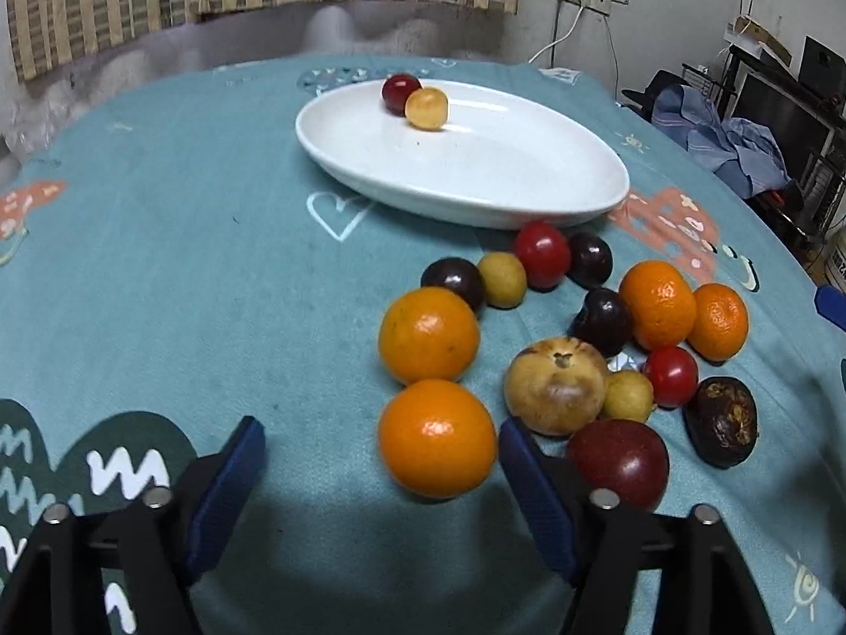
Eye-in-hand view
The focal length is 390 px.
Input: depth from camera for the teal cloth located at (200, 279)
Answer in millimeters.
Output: 183 millimeters
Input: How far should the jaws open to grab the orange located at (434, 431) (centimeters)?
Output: 3.5 centimeters
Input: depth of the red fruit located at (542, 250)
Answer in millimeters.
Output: 178 millimeters
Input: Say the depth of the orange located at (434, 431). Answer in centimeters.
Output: 10.5 centimeters
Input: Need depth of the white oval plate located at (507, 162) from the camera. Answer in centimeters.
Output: 28.0 centimeters
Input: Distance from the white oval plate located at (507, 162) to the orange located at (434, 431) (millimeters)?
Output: 251 millimeters
